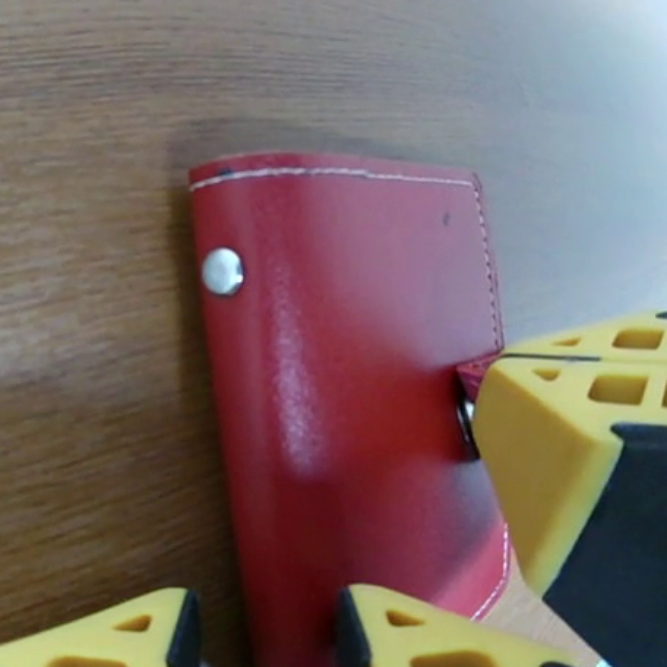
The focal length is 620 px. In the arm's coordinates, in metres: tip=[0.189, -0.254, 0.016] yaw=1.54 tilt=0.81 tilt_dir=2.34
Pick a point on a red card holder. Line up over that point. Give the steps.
Red card holder: at (348, 379)
Where the gripper would land: (289, 600)
Error right in the picture ≈ 0.009 m
Error up in the picture ≈ 0.035 m
Picture right, in the arm's axes = (cos(yaw), sin(yaw)) = (cos(1.54), sin(1.54)) = (0.031, 1.000)
Picture up, in the arm's axes = (-sin(yaw), cos(yaw)) = (-1.000, 0.031)
Move = error right × picture right + error up × picture up = 0.009 × (0.031, 1.000) + 0.035 × (-1.000, 0.031) = (-0.035, 0.010) m
Goal = tip + move = (0.189, -0.254) + (-0.035, 0.010) = (0.154, -0.244) m
Length of the move = √((-0.035)² + 0.010²) = 0.036 m
Already lined up (within 0.02 m)? 0.036 ≥ 0.02, so no
